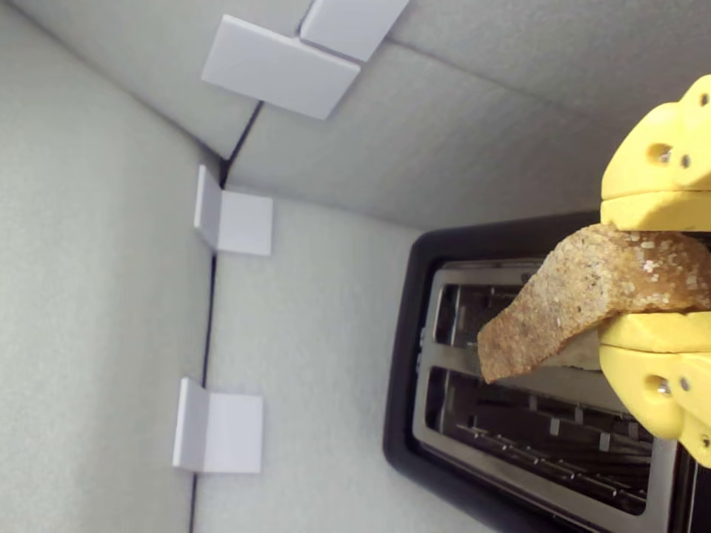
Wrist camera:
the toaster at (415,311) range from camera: 0.532 meters
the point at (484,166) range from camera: 0.608 meters
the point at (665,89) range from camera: 0.514 meters
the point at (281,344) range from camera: 0.566 meters
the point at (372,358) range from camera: 0.608 meters
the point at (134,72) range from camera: 0.453 meters
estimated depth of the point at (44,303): 0.354 meters
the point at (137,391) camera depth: 0.415 meters
